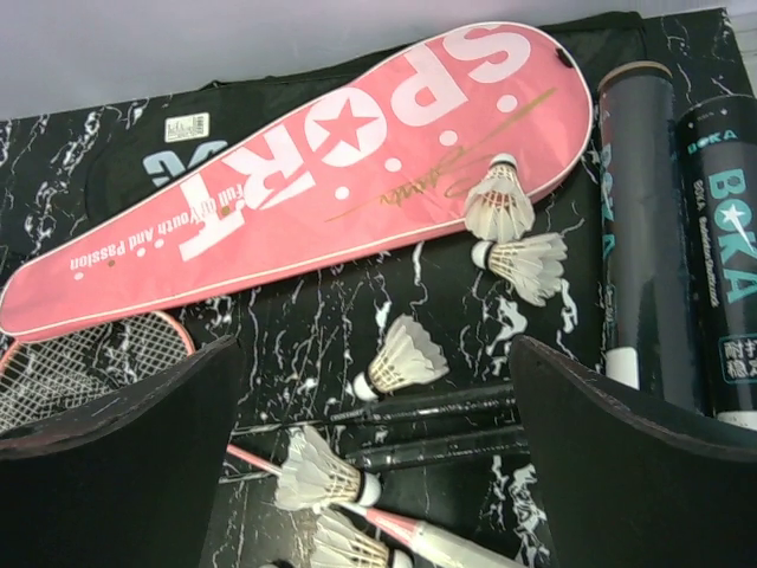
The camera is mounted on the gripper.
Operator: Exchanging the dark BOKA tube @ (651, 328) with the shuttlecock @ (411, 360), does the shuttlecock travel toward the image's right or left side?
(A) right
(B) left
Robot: A
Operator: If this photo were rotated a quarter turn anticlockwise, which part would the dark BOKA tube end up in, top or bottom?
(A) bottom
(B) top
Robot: B
